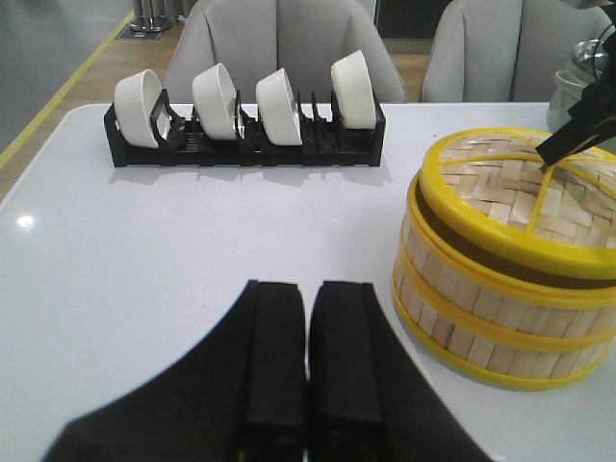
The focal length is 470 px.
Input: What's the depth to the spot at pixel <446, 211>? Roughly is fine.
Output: 39 centimeters.
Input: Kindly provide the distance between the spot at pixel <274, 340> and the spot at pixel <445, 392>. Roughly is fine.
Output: 39 centimeters.
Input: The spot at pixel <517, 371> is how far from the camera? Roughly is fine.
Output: 42 centimeters.
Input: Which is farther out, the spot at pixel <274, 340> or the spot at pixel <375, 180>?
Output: The spot at pixel <375, 180>.
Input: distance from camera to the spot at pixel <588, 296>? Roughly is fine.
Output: 35 centimeters.
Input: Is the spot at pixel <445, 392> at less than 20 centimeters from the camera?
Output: No.
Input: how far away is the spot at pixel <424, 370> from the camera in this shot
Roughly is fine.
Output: 45 centimeters.
